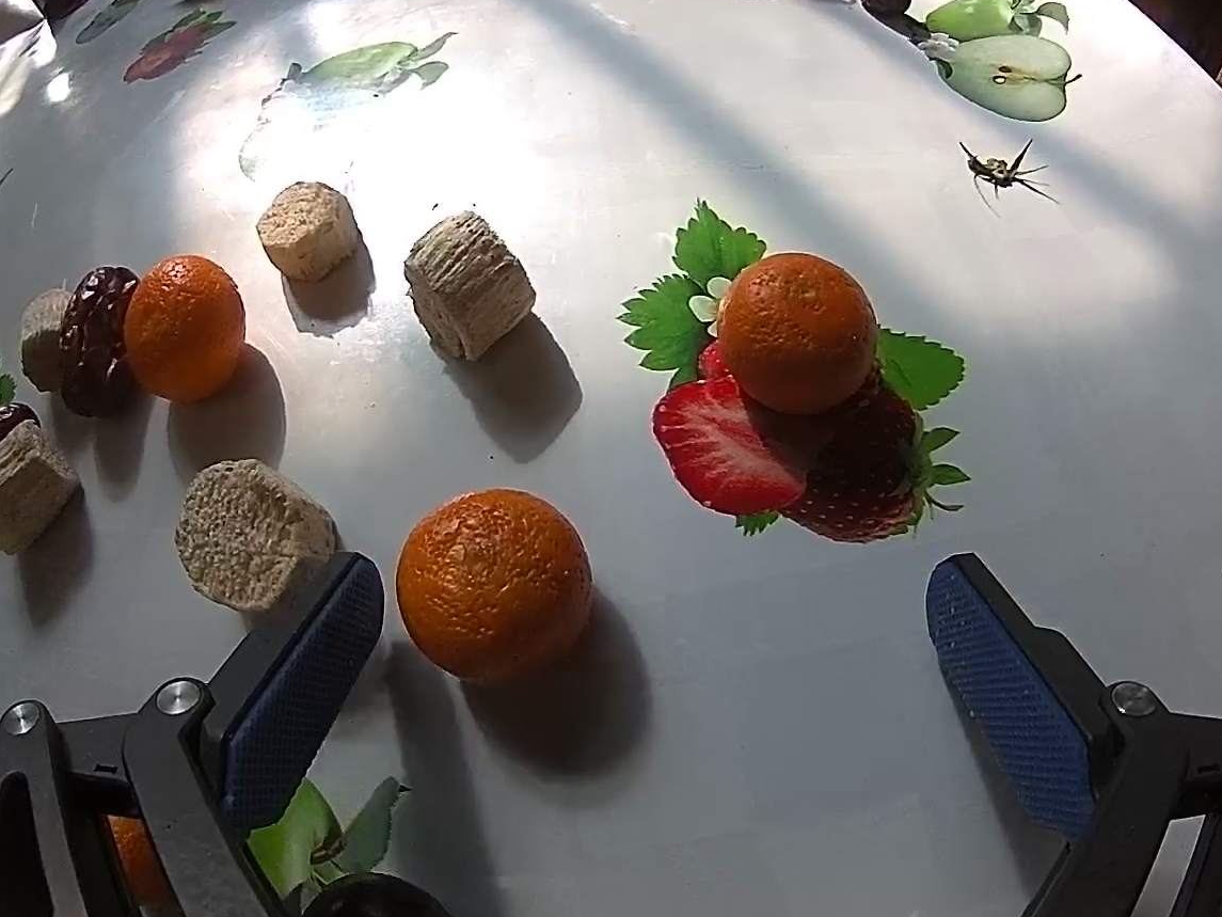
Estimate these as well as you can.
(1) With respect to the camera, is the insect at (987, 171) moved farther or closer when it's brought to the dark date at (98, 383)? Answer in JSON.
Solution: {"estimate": "closer"}
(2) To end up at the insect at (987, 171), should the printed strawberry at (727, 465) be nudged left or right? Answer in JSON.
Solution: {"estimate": "right"}
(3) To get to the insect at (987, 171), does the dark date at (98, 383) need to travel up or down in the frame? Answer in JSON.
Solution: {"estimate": "up"}
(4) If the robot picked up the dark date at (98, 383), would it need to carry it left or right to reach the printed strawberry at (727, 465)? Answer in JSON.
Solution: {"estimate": "right"}
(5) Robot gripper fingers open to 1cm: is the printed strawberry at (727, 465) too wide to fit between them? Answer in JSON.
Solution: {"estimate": true}
